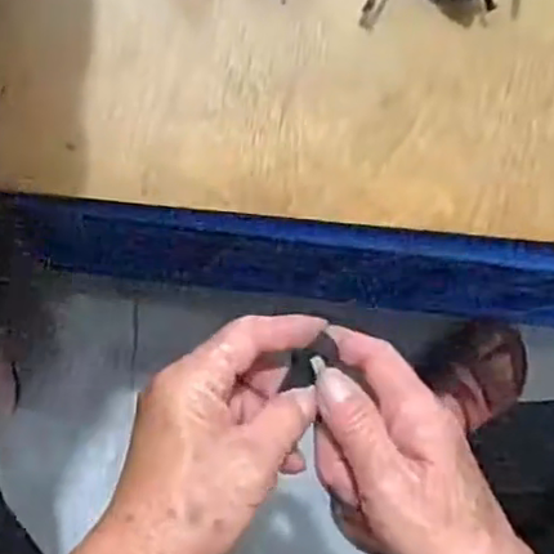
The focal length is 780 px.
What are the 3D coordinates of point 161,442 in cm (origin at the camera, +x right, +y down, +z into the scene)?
(-4.7, 6.7, 31.6)

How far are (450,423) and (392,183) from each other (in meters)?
0.143

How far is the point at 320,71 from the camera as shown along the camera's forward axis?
0.431 m

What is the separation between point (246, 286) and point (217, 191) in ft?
0.215

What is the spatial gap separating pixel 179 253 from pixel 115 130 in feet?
0.257

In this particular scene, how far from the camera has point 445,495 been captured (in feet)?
1.064

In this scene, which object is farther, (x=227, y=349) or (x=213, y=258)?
(x=213, y=258)

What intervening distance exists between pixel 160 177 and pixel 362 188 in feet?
0.360

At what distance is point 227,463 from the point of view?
1.025 feet

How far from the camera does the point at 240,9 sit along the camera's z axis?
0.423m

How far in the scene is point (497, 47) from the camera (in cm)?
45.3

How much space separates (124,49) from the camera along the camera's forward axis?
40.8 cm

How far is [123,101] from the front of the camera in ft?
1.331

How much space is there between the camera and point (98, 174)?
400 mm

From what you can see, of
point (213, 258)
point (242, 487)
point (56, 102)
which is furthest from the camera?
point (213, 258)

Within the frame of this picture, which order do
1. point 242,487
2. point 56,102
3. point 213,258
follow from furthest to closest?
point 213,258 > point 56,102 > point 242,487

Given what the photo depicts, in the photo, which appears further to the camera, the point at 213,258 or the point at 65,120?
the point at 213,258

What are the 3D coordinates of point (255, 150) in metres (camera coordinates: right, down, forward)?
(-0.012, -0.069, 0.419)

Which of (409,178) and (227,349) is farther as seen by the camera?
(409,178)

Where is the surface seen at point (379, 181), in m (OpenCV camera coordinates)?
(0.054, -0.053, 0.432)

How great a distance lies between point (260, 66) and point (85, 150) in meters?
0.106

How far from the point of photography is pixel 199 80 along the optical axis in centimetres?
41.5

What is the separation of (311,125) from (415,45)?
0.251 ft
